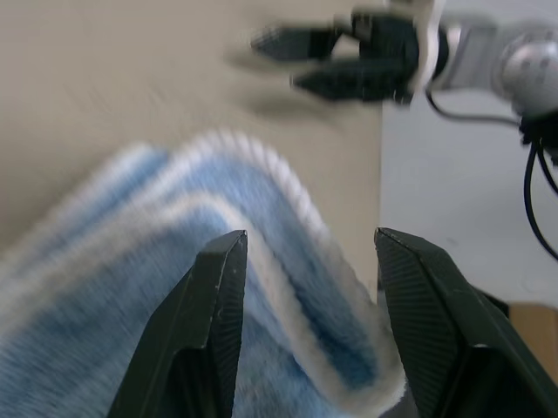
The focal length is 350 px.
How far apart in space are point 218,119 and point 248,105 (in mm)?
35

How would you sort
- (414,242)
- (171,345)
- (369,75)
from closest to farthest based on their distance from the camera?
(171,345) < (414,242) < (369,75)

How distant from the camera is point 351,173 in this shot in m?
0.297

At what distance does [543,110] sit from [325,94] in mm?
187

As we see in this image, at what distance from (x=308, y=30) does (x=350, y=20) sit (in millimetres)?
36

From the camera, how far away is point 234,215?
0.116 meters

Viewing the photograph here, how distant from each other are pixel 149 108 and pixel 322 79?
4.35 inches

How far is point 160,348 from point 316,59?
10.17 inches

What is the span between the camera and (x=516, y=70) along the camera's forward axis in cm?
26.6

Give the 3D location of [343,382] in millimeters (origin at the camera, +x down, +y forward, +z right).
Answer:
(48, 95, 18)

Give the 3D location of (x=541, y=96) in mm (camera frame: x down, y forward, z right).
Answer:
(-90, 265, 206)

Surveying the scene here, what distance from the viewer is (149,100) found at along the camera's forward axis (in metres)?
0.220

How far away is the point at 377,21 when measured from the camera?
0.792ft

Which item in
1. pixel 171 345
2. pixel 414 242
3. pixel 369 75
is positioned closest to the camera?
pixel 171 345

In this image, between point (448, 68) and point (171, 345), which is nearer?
point (171, 345)

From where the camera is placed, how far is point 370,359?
9.3 cm

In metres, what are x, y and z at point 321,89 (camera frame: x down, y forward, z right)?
(-0.079, 0.222, 0.027)

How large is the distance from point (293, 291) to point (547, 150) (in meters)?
0.300

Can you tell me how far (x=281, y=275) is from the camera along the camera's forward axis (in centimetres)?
10.9

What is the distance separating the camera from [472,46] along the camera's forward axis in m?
0.268

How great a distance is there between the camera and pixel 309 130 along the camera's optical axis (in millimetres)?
293

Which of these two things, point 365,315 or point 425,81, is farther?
point 425,81

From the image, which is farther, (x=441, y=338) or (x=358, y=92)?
(x=358, y=92)
